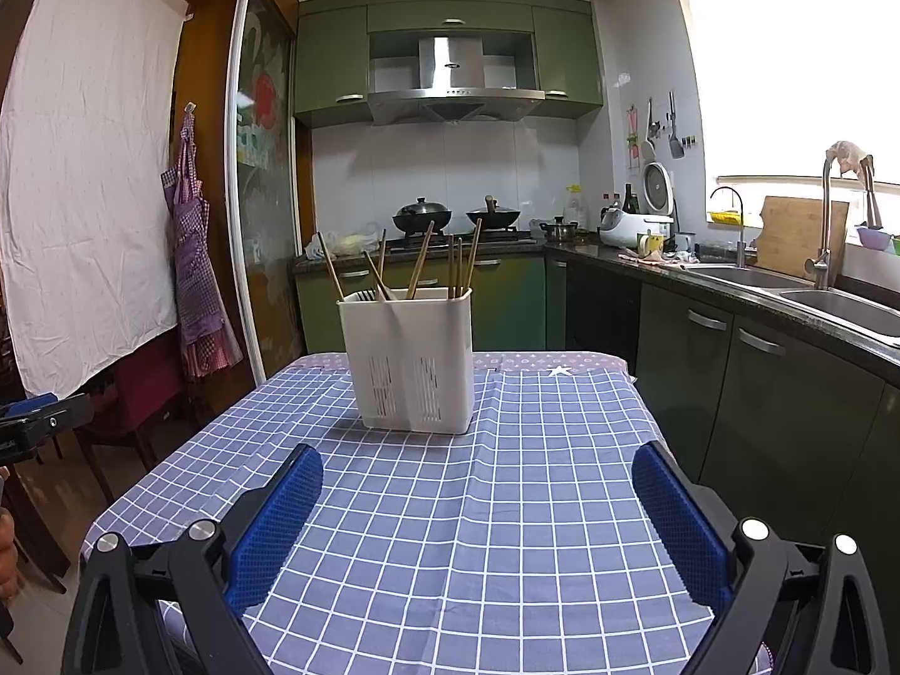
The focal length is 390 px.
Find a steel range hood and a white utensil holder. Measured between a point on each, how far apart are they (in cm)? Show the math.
Steel range hood: at (453, 92), depth ≈ 167.4 cm
White utensil holder: at (408, 349), depth ≈ 40.4 cm
Offset in the image plane ≈ 128.8 cm
Depth offset = 167.4 - 40.4 = 127.0 cm
Total distance = sqrt(offset in the image plane^2 + depth offset^2) = sqrt(128.8^2 + 127.0^2) = 180.9 cm
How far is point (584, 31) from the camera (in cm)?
168.0
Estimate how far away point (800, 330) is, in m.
0.510
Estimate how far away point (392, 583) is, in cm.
23.8
